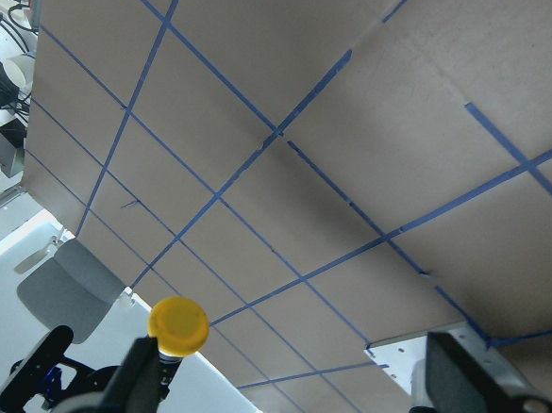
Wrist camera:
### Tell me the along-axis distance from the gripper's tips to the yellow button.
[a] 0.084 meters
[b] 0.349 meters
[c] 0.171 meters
[c] 0.171 meters

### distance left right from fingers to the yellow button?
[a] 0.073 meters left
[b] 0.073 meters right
[a] 0.073 meters left

